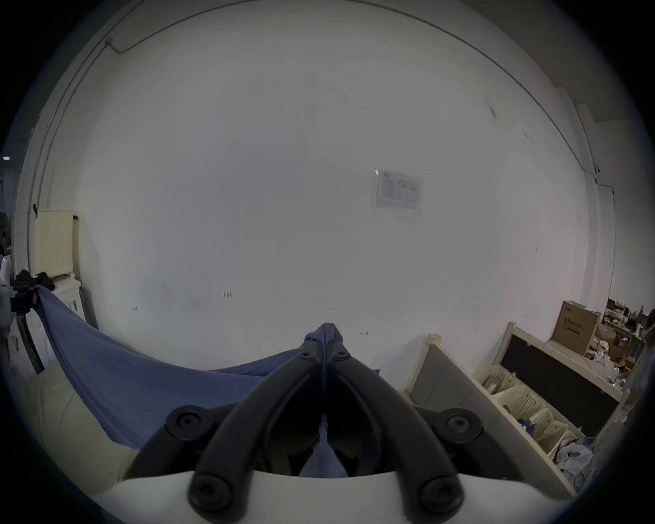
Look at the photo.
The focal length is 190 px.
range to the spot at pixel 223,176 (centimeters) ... 67.5
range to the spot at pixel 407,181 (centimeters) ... 74.2
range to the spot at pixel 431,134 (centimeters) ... 71.2
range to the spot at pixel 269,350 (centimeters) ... 80.1
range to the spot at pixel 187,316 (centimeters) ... 74.3
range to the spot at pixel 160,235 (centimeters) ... 67.9
